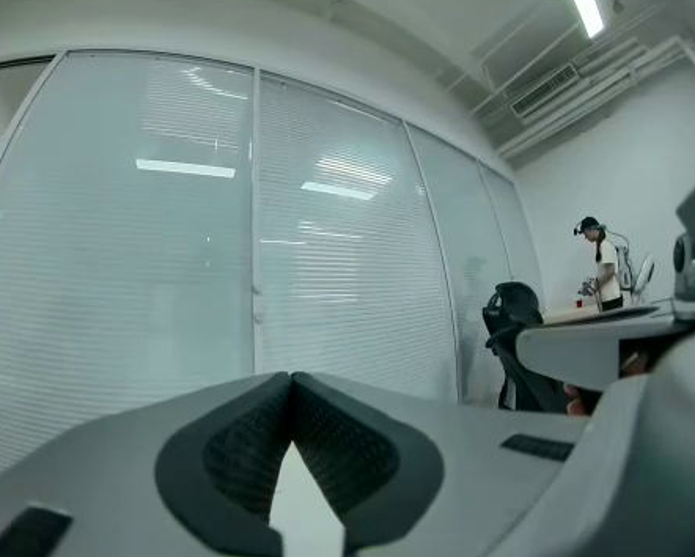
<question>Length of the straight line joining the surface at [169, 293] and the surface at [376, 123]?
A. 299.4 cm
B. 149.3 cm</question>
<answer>B.</answer>
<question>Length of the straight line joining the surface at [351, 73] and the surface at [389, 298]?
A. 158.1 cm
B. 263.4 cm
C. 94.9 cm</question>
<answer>A.</answer>
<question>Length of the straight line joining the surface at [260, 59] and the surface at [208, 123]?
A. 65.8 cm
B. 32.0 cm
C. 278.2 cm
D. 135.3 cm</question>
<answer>A.</answer>
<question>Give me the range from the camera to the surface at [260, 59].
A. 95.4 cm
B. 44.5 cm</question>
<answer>A.</answer>
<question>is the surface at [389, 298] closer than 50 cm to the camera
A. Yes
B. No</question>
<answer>B.</answer>
